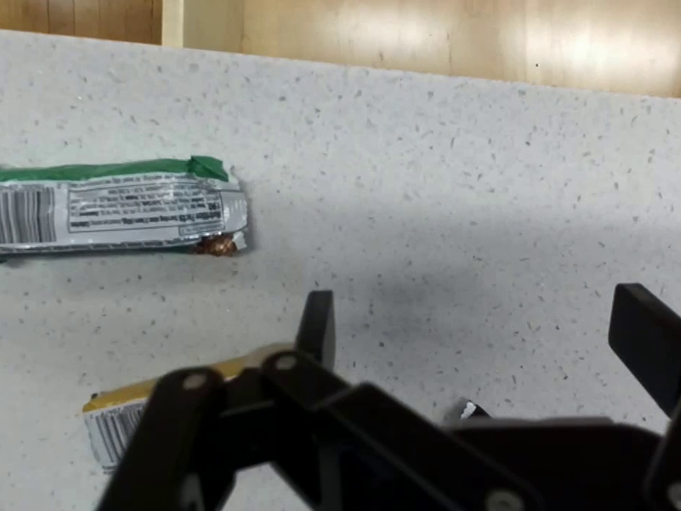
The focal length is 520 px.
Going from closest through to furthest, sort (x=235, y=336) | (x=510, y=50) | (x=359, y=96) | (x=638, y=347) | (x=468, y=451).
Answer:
1. (x=468, y=451)
2. (x=638, y=347)
3. (x=359, y=96)
4. (x=235, y=336)
5. (x=510, y=50)

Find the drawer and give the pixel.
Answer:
(484, 42)

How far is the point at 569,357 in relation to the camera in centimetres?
23.4

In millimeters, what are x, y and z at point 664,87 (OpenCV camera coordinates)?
(220, -114, 340)

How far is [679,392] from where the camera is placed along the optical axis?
12.3 centimetres

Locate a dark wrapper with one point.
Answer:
[472,410]

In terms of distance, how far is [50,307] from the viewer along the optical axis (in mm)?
274

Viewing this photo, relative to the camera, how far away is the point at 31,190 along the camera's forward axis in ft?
0.779

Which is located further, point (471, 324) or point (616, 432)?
point (471, 324)

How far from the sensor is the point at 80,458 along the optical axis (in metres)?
0.291

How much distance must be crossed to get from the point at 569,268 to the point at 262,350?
0.149 meters

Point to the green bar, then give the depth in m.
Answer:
[101,206], 0.233 m

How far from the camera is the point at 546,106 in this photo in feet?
0.711

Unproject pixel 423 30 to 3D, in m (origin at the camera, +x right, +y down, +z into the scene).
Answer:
(0.058, -0.158, 0.363)

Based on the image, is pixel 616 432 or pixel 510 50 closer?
pixel 616 432

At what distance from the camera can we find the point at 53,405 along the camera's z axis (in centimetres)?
28.7

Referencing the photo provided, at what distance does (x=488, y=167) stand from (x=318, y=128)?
0.078 meters

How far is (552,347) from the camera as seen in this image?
23.4 centimetres

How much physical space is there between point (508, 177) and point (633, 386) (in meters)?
0.112

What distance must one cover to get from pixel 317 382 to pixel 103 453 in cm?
19.2

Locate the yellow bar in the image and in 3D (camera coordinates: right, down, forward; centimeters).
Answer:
(111, 426), at (-10.7, 8.0, 25.2)
